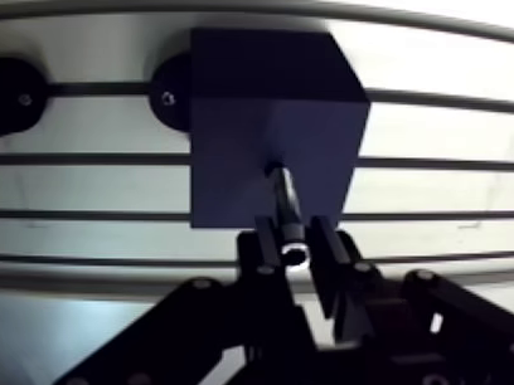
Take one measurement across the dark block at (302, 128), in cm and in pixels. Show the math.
Actual size: about 7.4 cm
Opposite edges: (190, 127), (364, 130)
Size in the image = sqrt((364 - 190)^2 + (130 - 127)^2) = 174 px
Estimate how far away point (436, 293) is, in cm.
12.1
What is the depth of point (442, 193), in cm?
31.9
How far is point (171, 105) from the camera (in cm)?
25.6
